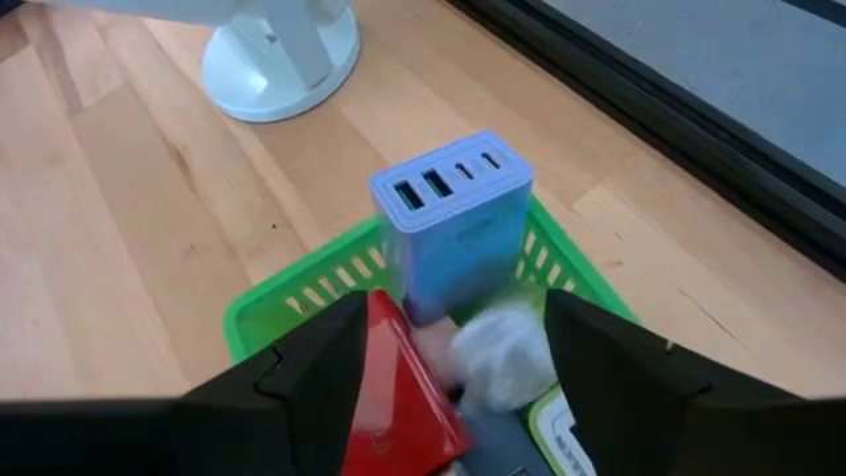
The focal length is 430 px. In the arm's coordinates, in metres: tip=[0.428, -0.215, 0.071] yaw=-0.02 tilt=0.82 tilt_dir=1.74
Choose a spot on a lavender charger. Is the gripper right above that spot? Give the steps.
Lavender charger: at (454, 217)
Where the gripper would land: (473, 336)
Error right in the picture ~ -0.002 m
Error up in the picture ~ 0.027 m
Picture right, in the arm's axes = (cos(yaw), sin(yaw)) = (cos(-0.02), sin(-0.02)) = (1.000, -0.020)
Picture up, in the arm's axes = (-sin(yaw), cos(yaw)) = (0.020, 1.000)
Move = error right * picture right + error up * picture up = -0.002 * (1.000, -0.020) + 0.027 * (0.020, 1.000) = (-0.001, 0.027) m
Goal = tip + move = (0.428, -0.215) + (-0.001, 0.027) = (0.427, -0.188) m
Length of the move = sqrt((-0.001)**2 + 0.027**2) = 0.027 m
Lined up (within 0.02 m)? 0.027 >= 0.02, so no
